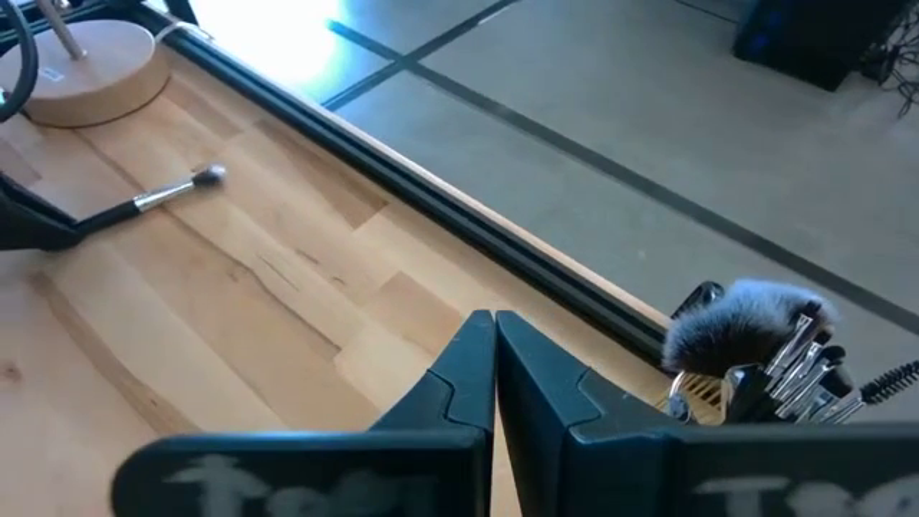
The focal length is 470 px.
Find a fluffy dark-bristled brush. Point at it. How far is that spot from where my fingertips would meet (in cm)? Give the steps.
Where the fingertips would meet: at (502, 333), depth ≈ 10.9 cm
Fluffy dark-bristled brush: at (728, 335), depth ≈ 18.2 cm
Ahead = object depth − fingertip depth = 18.2 − 10.9 = 7.3 cm
Right of the fingertips ≈ 9.6 cm
Down from the fingertips ≈ 1.4 cm
Distance = √(ahead² + right² + down²) = √(7.3² + 9.6² + 1.4²) = 12.1 cm
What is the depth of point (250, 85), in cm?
47.0
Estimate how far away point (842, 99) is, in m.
1.941
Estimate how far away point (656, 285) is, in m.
1.365
